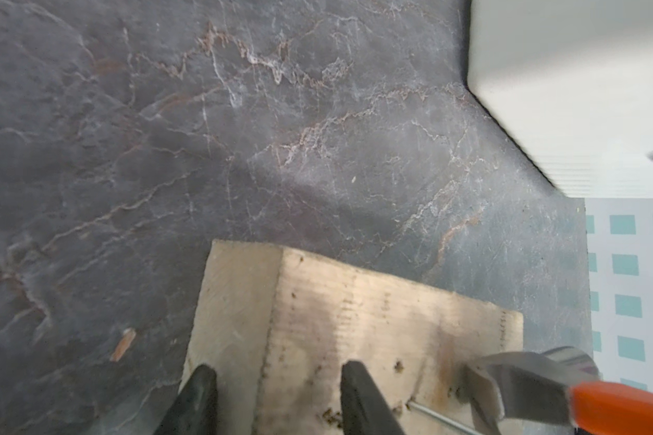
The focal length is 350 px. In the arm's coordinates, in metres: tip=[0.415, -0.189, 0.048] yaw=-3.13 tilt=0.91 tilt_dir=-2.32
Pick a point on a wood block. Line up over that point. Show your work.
Wood block: pixel (295, 313)
Going straight down, the gripper lands at: (277, 386)
Gap right in the image ≈ 0.000 m
Gap up in the image ≈ 0.019 m
Image right, in the arm's axes = (cos(yaw), sin(yaw)) = (cos(-3.13), sin(-3.13)) = (-1.000, -0.012)
Image up, in the arm's axes = (-sin(yaw), cos(yaw)) = (0.012, -1.000)
Move = gap right × image right + gap up × image up = 0.000 × (-1.000, -0.012) + 0.019 × (0.012, -1.000) = (0.000, -0.019) m
Target = tip + move = (0.415, -0.189) + (0.000, -0.019) = (0.415, -0.208) m
Length of the move = √(0.000² + (-0.019)²) = 0.019 m
Lined up to begin with (within 0.02 m)? 0.019 < 0.02, so yes
